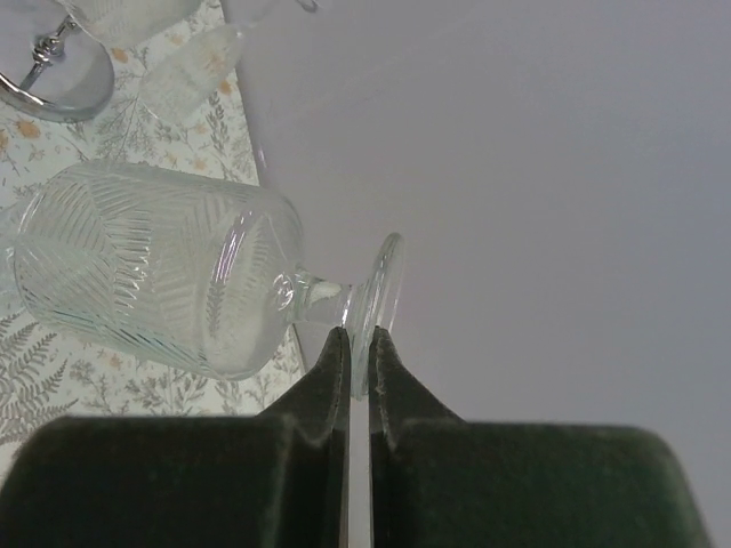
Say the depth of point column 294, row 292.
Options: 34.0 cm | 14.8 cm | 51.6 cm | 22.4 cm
14.8 cm
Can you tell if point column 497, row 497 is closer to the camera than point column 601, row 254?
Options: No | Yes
Yes
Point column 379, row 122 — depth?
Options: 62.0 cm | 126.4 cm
62.0 cm
